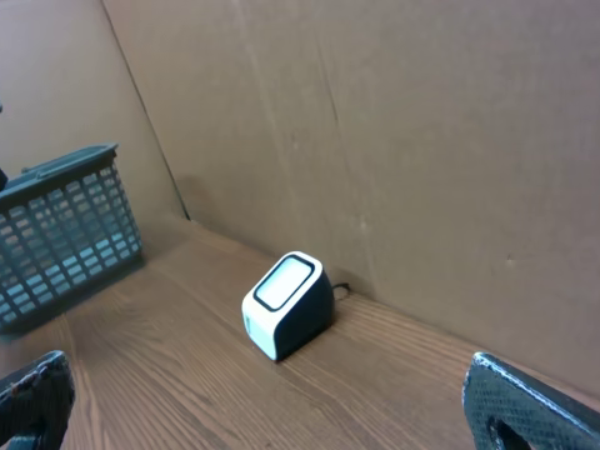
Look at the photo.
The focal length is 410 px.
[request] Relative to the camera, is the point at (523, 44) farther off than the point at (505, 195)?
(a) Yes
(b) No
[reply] (b)
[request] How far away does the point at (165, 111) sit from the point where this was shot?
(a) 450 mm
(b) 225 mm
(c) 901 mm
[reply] (c)
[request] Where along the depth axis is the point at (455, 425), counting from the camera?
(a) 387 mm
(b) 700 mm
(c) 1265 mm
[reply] (a)
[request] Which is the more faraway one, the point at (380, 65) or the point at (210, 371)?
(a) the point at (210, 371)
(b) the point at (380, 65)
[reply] (a)
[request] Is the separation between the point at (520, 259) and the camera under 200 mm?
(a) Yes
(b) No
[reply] (b)
